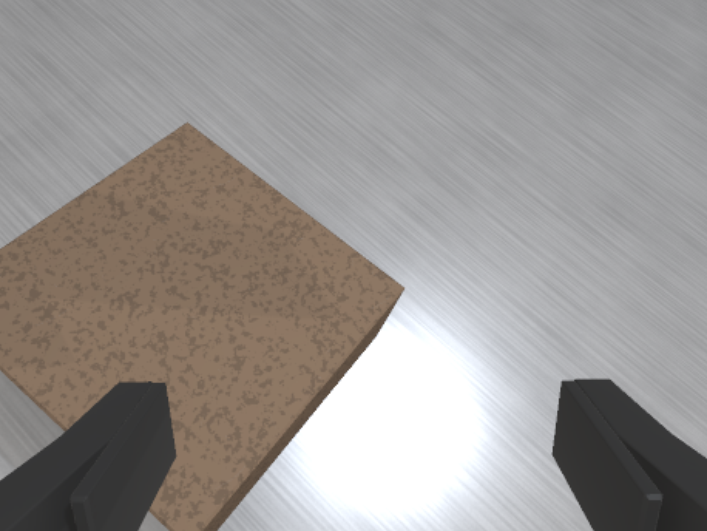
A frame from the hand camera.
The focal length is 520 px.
The spot at <17, 232> and the box at <182, 315>: which of them is farther from the lens?
Farther: the spot at <17, 232>
Tell me which of the spot at <363, 202> and the spot at <318, 453> sits nearer to the lens.
The spot at <318, 453> is closer to the camera.
Depth to the spot at <133, 30>, please.
Looks like 24.2 cm.
Which has the lower depth value, the spot at <295, 20> or the spot at <128, 270>?
It looks like the spot at <128, 270> is nearer.
Tell me the distance from the viewpoint to the spot at <531, 181>.
The camera is 24.1 cm from the spot at <531, 181>.
For the log: distance between the box at <182, 315> and the spot at <318, 453>?
Around 6.5 cm.
Distance from the spot at <133, 30> to the spot at <17, 232>?
Somewhere around 11.5 cm.
